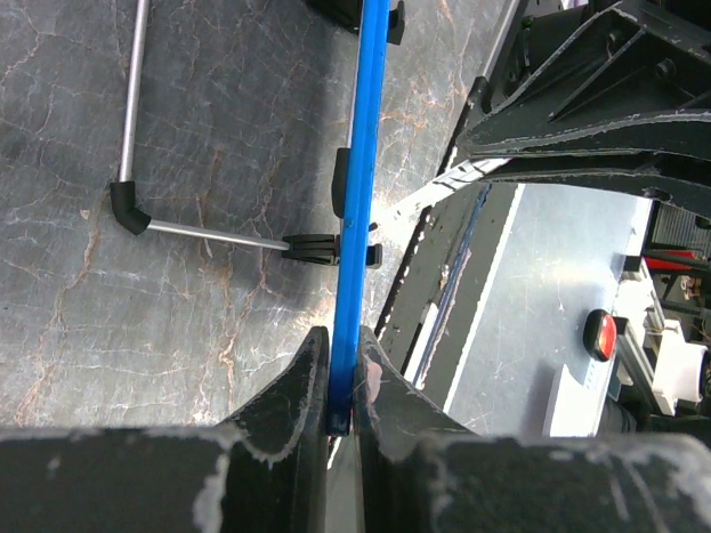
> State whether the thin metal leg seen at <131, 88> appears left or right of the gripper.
Hmm, left.
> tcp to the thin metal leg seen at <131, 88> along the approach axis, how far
Around 131 millimeters to go.
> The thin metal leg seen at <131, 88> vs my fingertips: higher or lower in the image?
The thin metal leg seen at <131, 88> is higher in the image.
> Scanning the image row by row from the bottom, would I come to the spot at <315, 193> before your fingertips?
No.
